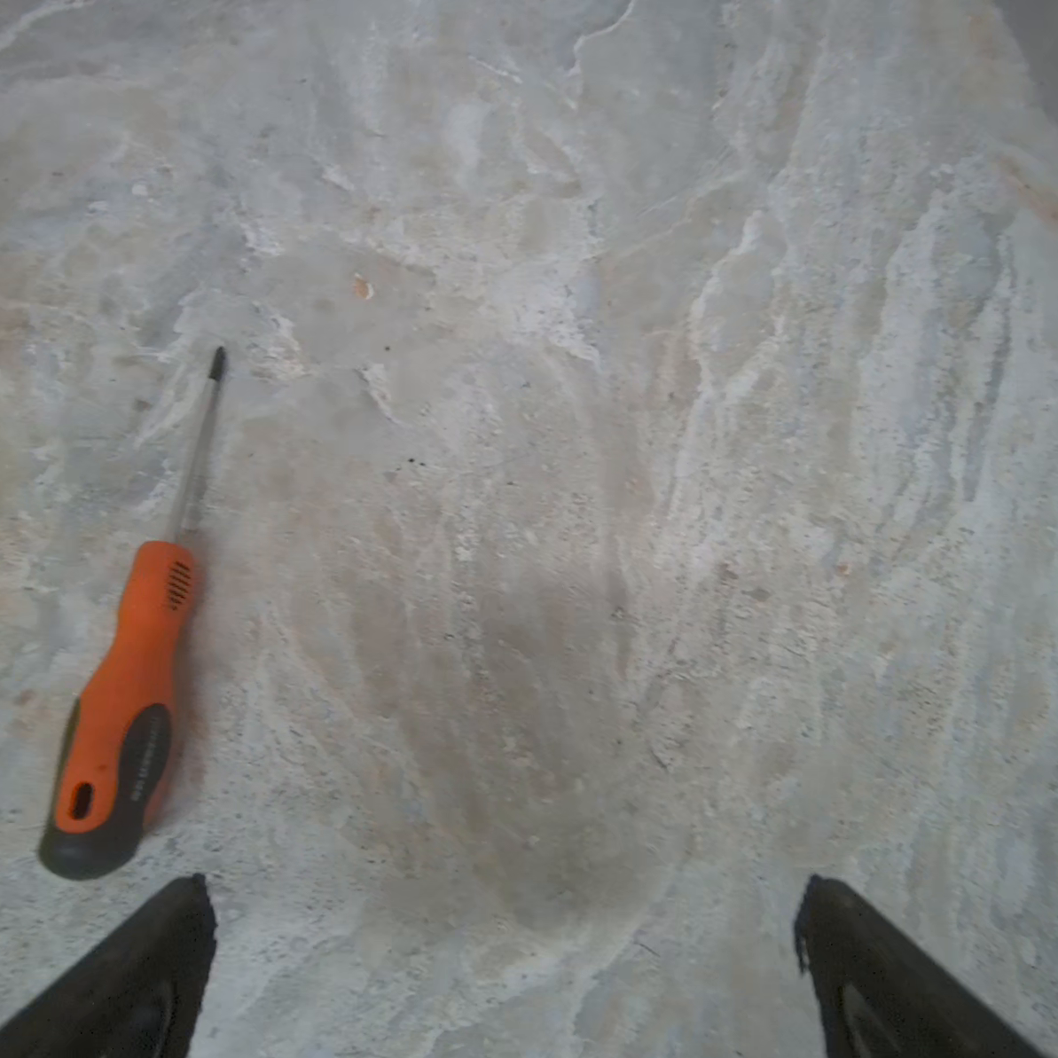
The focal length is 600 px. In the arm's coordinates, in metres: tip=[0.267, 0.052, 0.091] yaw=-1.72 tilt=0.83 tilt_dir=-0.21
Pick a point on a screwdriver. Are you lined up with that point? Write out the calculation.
Screwdriver: at (115, 748)
Where the gripper would land if lowered straight down: (482, 852)
Gap right in the image ~ -0.094 m
Gap up in the image ~ 0.024 m
Image right, in the arm's axes = (cos(yaw), sin(yaw)) = (cos(-1.72), sin(-1.72)) = (-0.149, -0.989)
Image up, in the arm's axes = (-sin(yaw), cos(yaw)) = (0.989, -0.149)
Move = gap right * image right + gap up * image up = -0.094 * (-0.149, -0.989) + 0.024 * (0.989, -0.149) = (0.038, 0.089) m
Target = tip + move = (0.267, 0.052) + (0.038, 0.089) = (0.305, 0.141) m
Length of the move = sqrt(0.038**2 + 0.089**2) = 0.097 m
Lined up (within 0.02 m)? 0.097 >= 0.02, so no
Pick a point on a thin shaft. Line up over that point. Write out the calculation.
Thin shaft: at (216, 371)
Where the gripper would land if lowered straight down: (482, 852)
Gap right in the image ~ -0.094 m
Gap up in the image ~ 0.144 m
Image right, in the arm's axes = (cos(yaw), sin(yaw)) = (cos(-1.72), sin(-1.72)) = (-0.149, -0.989)
Image up, in the arm's axes = (-sin(yaw), cos(yaw)) = (0.989, -0.149)
Move = gap right * image right + gap up * image up = -0.094 * (-0.149, -0.989) + 0.144 * (0.989, -0.149) = (0.156, 0.072) m
Target = tip + move = (0.267, 0.052) + (0.156, 0.072) = (0.423, 0.124) m
Length of the move = sqrt(0.156**2 + 0.072**2) = 0.172 m
Lined up already (within 0.02 m)? 0.172 >= 0.02, so no
